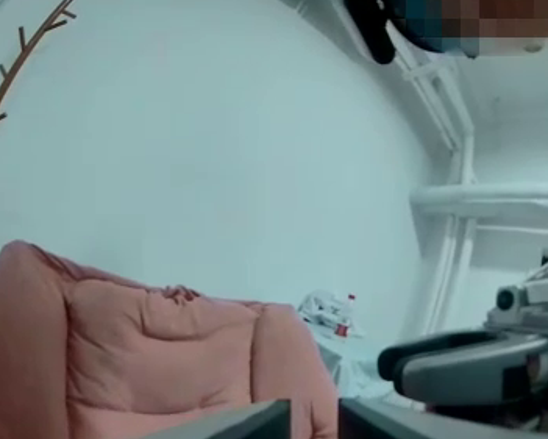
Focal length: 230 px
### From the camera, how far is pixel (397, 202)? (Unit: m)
1.922 metres

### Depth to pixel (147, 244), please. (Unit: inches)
37.7 inches

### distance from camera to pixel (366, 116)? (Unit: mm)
1754 millimetres

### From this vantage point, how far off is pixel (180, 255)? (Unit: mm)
1025 millimetres

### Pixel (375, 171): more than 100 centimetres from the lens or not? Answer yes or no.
Yes

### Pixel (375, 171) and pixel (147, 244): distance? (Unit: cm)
161.8 centimetres

